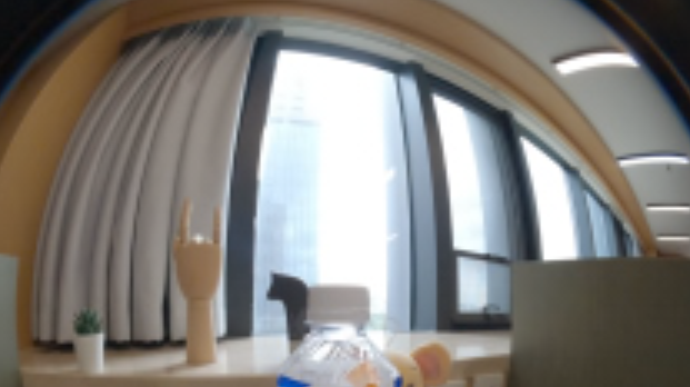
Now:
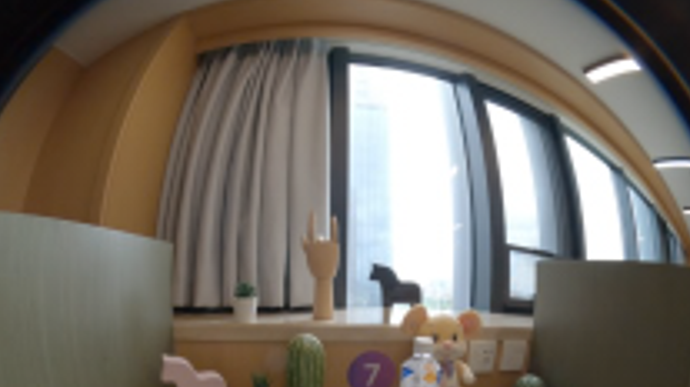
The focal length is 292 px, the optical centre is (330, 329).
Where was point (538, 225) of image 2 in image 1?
[485, 231]
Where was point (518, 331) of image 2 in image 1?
[492, 362]
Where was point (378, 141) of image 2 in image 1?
[300, 133]
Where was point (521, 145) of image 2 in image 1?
[468, 142]
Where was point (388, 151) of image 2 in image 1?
[311, 144]
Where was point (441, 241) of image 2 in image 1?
[373, 251]
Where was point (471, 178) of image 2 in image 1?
[410, 177]
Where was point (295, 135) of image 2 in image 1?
[195, 118]
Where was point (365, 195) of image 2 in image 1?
[279, 194]
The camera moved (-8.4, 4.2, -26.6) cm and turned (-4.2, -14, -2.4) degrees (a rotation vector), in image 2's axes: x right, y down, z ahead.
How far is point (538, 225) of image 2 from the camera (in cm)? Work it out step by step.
Match in image 1: (485, 231)
Lens distortion: too large to triangulate
Estimated depth: about 127.1 cm
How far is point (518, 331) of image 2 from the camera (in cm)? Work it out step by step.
Match in image 1: (492, 362)
Lens distortion: too large to triangulate
Estimated depth: about 70.4 cm
